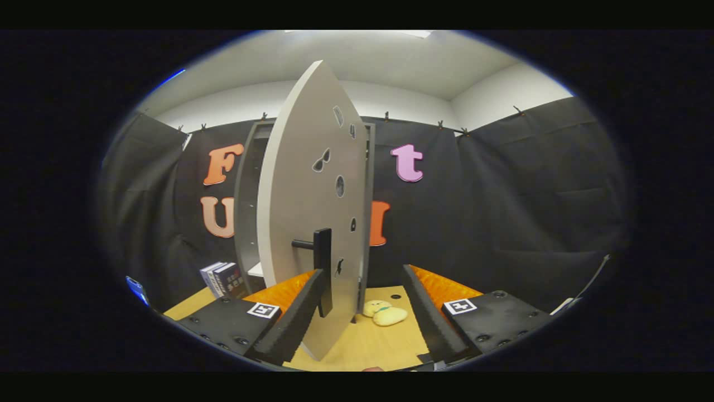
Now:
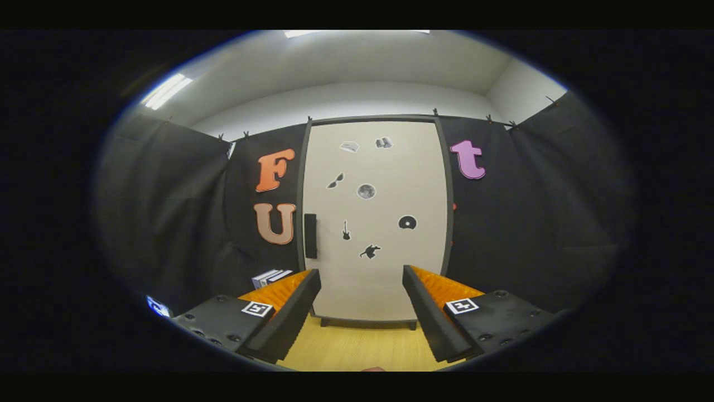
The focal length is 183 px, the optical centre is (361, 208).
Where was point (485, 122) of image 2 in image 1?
[435, 128]
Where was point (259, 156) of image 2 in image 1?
[210, 149]
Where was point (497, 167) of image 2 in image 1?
[436, 171]
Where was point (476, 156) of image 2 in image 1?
[416, 160]
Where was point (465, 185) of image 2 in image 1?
[398, 187]
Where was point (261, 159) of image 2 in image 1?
[211, 153]
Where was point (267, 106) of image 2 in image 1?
[228, 99]
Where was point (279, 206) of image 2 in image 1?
[223, 200]
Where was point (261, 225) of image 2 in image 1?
[207, 218]
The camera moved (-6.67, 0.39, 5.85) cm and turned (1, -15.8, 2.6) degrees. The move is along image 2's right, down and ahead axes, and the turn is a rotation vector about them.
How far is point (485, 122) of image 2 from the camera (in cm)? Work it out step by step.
Match in image 1: (435, 128)
Lens distortion: too large to triangulate
Depth by eye ≈ 77.6 cm
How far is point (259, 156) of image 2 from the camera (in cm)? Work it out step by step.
Match in image 1: (210, 149)
Lens distortion: too large to triangulate
Depth by eye ≈ 91.4 cm
